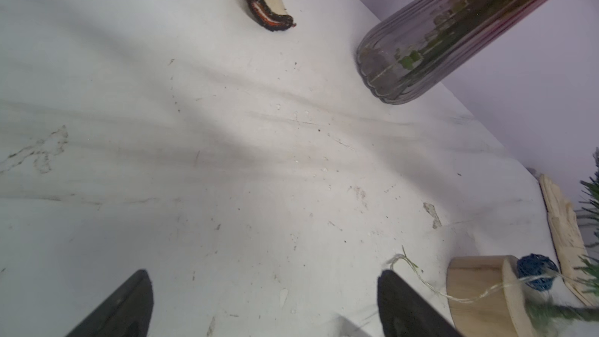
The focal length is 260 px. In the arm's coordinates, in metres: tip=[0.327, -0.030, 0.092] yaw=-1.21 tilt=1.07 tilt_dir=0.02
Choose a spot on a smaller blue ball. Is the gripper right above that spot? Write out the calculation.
Smaller blue ball: pixel (533, 265)
Where the gripper would land: (205, 286)
Error right in the image ≈ 0.296 m
Error up in the image ≈ 0.015 m
Image right, in the arm's axes = (cos(yaw), sin(yaw)) = (cos(-1.21), sin(-1.21)) = (0.353, -0.936)
Image up, in the arm's axes = (-sin(yaw), cos(yaw)) = (0.936, 0.353)
Move = error right × image right + error up × image up = 0.296 × (0.353, -0.936) + 0.015 × (0.936, 0.353) = (0.119, -0.272) m
New position = tip + move = (0.327, -0.030) + (0.119, -0.272) = (0.446, -0.302) m
Distance to move = √(0.119² + (-0.272)²) = 0.297 m
Lined up (within 0.02 m)? 0.297 ≥ 0.02, so no
